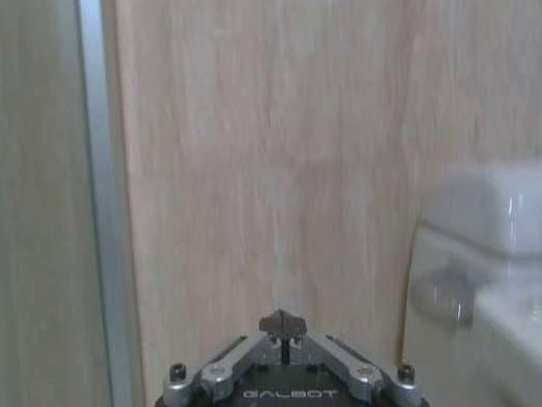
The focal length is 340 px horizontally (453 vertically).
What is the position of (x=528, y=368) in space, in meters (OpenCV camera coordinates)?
(0.157, 0.075, 0.201)

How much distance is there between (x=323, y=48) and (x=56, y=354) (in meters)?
0.415

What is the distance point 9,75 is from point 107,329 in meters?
0.237

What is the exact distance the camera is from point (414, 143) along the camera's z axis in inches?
17.60

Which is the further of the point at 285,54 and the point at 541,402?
the point at 285,54

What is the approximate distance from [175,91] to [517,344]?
37.6 cm

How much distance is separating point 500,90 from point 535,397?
0.365 meters

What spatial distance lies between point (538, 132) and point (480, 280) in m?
0.265

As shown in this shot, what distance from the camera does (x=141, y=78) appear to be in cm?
40.4

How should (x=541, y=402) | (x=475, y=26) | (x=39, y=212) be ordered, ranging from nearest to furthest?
(x=541, y=402) → (x=39, y=212) → (x=475, y=26)

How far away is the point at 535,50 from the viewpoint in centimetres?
46.0

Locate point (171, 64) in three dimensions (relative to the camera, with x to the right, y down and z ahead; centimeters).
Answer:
(-11.9, -12.5, 40.6)

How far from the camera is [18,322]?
395 millimetres

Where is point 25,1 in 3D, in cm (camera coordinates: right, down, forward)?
(-26.2, -16.2, 36.1)

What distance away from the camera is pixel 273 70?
1.377 ft

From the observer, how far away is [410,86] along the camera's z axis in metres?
0.441

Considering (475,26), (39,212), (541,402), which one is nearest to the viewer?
(541,402)

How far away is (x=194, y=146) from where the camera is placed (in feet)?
1.359

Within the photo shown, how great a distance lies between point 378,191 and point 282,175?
0.130m

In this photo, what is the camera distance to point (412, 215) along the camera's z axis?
453mm

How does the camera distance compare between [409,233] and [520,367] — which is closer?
[520,367]

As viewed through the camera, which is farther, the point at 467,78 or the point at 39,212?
the point at 467,78

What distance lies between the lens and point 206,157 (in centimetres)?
41.6
